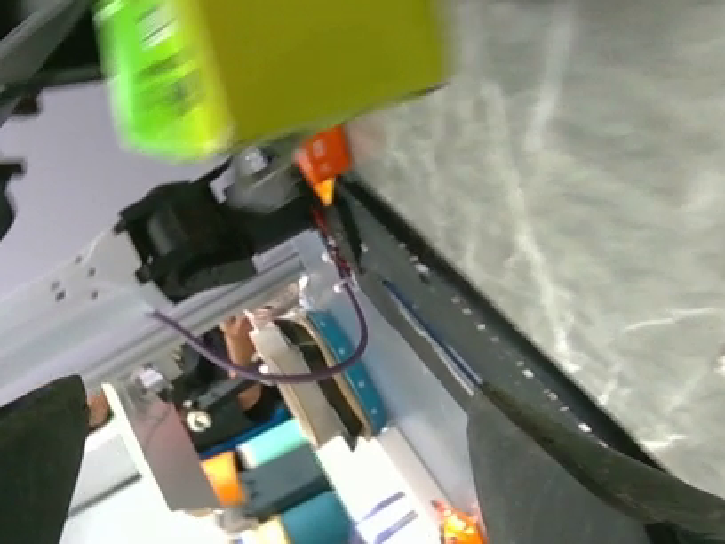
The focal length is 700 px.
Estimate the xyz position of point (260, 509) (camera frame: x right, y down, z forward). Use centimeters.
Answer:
(-41.5, 96.3, 276.6)

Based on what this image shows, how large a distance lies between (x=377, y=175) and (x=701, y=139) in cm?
25.3

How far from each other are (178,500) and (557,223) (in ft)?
3.179

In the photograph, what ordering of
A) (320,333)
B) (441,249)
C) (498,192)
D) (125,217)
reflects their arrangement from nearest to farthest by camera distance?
(498,192), (441,249), (125,217), (320,333)

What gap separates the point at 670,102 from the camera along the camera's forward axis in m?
0.153

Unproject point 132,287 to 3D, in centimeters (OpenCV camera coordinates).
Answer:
(-17.5, 1.1, 51.8)

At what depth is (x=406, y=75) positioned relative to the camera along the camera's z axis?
0.139m

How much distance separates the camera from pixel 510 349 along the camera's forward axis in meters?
0.327

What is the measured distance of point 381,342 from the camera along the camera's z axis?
66.3 cm

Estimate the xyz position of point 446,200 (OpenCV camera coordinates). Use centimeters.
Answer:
(3.6, -3.1, 31.0)

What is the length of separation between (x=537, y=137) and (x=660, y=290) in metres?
0.055

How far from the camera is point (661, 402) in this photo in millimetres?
221

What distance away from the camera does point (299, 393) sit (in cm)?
90.7

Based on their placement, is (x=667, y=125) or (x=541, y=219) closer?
(x=667, y=125)

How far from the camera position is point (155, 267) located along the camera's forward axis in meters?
0.517

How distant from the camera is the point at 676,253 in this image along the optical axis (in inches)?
6.98

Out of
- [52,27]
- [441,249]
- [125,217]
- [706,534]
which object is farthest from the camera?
[125,217]

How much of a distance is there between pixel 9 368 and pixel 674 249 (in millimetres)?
492

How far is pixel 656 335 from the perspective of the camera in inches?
8.06

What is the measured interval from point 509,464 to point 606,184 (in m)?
0.098

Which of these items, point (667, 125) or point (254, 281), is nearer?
point (667, 125)

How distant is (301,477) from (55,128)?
2.269 meters

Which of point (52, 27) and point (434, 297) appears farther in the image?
point (434, 297)
